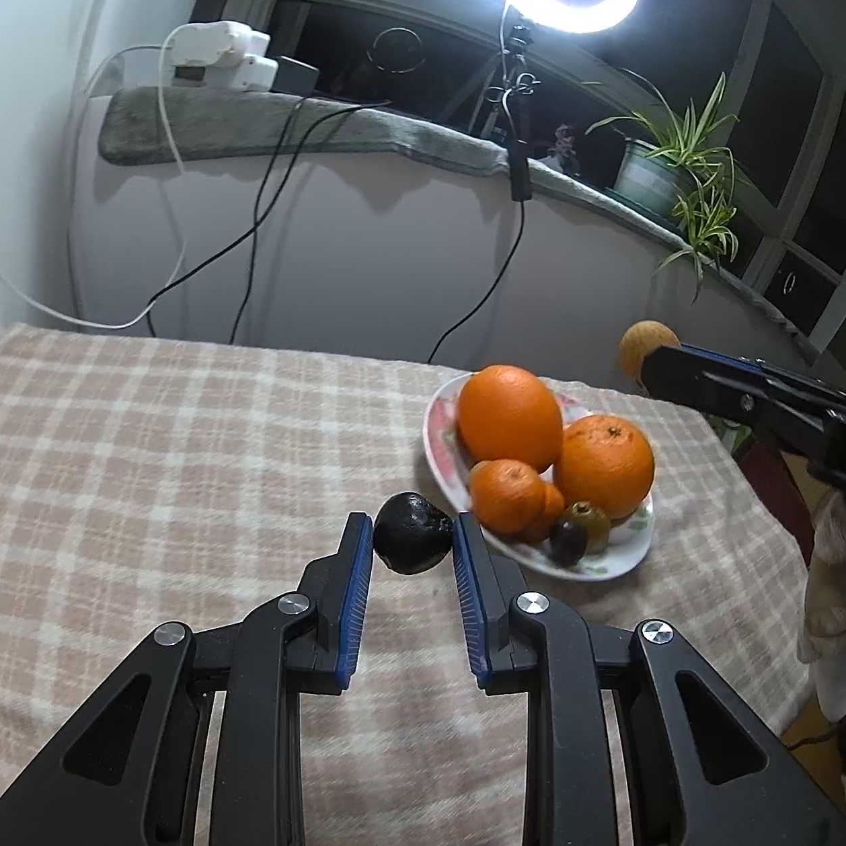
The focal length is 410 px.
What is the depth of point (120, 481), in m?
0.190
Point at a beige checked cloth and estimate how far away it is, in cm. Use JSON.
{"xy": [150, 456], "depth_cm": 20.9}
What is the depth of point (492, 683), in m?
0.067
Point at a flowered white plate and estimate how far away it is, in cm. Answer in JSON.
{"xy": [445, 465], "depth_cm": 24.3}
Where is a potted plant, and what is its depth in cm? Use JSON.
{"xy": [684, 152], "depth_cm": 43.2}
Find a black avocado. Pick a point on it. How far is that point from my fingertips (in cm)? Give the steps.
Where the fingertips would meet: at (412, 526), depth ≈ 13.1 cm
Black avocado: at (411, 534), depth ≈ 12.0 cm
Ahead = object depth - fingertip depth = 12.0 - 13.1 = -1.1 cm
Right of the fingertips ≈ 0.0 cm
Down from the fingertips ≈ 0.0 cm
Total distance = √(ahead² + right² + down²) = √((-1.1)² + 0.0² + 0.0²) = 1.1 cm
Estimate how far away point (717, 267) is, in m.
0.372
